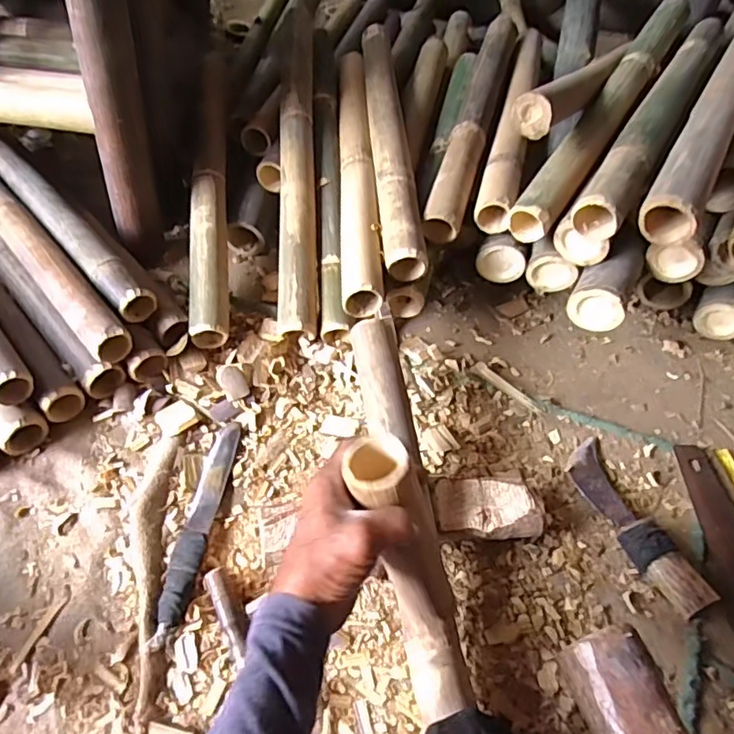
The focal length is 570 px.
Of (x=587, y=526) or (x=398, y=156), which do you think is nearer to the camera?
(x=587, y=526)

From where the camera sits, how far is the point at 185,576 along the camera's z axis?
2.092ft

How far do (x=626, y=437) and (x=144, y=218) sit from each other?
31.25 inches

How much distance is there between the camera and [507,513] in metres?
0.66

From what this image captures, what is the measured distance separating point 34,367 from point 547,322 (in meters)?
0.75

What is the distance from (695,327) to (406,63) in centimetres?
77.9

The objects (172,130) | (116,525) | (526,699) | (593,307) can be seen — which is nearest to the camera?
(526,699)

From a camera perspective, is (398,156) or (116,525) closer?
(116,525)

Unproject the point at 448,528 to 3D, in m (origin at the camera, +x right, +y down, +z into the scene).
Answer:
(0.093, 0.184, 0.651)

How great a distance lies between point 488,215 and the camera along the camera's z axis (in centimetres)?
82.2

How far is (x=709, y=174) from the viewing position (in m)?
0.66

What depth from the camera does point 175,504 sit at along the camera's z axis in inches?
27.64

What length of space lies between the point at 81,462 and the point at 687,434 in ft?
2.67

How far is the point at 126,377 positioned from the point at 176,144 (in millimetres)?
486

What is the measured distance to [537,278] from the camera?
2.803 ft

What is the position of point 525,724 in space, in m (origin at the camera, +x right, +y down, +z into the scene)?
(0.161, 0.364, 0.579)

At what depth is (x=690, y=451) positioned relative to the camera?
0.77 m

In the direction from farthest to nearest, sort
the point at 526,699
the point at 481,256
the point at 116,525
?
the point at 481,256, the point at 116,525, the point at 526,699

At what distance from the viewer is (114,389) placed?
78.9cm

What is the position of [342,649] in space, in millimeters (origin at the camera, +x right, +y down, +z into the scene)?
(-26, 305, 615)

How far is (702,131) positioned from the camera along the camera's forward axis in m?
0.71

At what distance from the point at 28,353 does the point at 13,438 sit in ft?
0.41

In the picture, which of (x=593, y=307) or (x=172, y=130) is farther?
(x=172, y=130)
